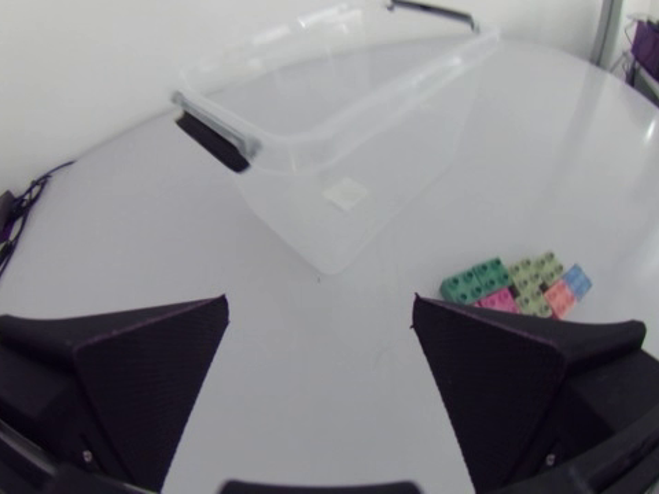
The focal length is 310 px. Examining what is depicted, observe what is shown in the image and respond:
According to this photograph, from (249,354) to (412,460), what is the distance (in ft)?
0.551

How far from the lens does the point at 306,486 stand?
0.195 m

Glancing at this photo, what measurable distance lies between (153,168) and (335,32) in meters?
0.345

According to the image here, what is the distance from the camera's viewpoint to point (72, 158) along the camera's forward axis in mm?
500

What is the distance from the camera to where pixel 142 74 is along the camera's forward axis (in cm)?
45.2

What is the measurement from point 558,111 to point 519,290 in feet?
1.348

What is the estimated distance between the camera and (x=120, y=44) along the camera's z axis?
1.255ft

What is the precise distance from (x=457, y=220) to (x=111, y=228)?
0.454 meters

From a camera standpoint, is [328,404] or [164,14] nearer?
[328,404]

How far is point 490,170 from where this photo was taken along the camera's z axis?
0.351 metres

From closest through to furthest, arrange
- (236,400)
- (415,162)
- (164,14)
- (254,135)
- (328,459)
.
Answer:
(254,135)
(328,459)
(236,400)
(415,162)
(164,14)

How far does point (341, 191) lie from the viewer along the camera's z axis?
21.4 cm

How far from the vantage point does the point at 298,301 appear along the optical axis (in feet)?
0.944

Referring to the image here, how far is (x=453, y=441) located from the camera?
0.664 ft

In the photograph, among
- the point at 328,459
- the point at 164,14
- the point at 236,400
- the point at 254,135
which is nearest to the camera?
the point at 254,135

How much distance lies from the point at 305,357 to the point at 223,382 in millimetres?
79

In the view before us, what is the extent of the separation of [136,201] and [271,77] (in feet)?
0.905

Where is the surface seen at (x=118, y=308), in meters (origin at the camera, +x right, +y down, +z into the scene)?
(-0.243, 0.076, 0.297)

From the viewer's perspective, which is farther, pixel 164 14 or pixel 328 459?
pixel 164 14

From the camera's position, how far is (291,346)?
10.38 inches

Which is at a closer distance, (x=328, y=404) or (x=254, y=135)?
(x=254, y=135)

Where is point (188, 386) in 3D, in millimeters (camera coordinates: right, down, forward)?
(-40, 41, 77)

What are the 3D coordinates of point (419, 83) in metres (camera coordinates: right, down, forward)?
(0.056, -0.099, 0.165)
